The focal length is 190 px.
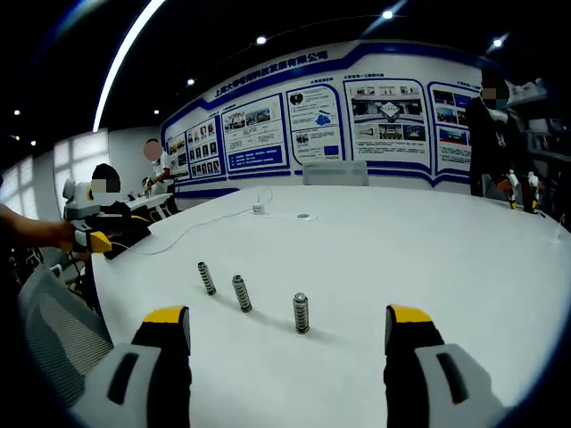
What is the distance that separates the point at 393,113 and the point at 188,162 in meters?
3.75

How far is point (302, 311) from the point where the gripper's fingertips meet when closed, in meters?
0.07

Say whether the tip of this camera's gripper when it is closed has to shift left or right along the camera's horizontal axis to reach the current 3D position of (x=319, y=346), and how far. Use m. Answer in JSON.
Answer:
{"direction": "right", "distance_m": 0.030}

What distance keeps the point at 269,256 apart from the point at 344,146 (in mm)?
2011

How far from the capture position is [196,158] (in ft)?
10.69

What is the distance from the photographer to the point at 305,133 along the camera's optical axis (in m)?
2.17

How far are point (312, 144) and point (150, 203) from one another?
2.11 m

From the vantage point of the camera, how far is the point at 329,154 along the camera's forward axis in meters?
2.14

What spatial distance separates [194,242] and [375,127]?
6.902 feet

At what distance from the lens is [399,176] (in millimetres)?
1843

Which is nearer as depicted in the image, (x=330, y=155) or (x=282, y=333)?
(x=282, y=333)

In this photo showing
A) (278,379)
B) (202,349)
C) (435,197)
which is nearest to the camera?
(278,379)

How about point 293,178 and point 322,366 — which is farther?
point 293,178

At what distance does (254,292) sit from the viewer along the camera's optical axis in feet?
0.92

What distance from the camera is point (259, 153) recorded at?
8.505 ft

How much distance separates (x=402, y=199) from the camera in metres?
0.70

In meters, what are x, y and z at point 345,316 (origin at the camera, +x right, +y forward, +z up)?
(0.073, 0.210, -0.124)

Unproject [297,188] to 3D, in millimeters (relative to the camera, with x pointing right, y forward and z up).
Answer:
(52, 1124, 192)

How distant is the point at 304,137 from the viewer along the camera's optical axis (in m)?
2.20

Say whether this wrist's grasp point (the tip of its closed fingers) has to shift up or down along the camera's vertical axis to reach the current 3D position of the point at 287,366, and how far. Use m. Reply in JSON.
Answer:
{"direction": "down", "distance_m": 0.090}

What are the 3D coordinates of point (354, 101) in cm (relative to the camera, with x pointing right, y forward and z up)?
(75.5, 174.8, 137.1)

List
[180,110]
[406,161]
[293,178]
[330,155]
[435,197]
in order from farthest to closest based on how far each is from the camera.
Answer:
[180,110] > [293,178] > [330,155] > [406,161] > [435,197]

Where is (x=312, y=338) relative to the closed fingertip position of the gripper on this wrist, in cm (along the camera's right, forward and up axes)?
(2.4, 6.0, -7.5)

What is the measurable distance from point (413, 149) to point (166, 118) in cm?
505.3

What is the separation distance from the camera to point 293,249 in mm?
404

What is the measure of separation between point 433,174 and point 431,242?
1.92 meters

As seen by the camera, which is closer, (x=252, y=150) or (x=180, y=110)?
(x=252, y=150)
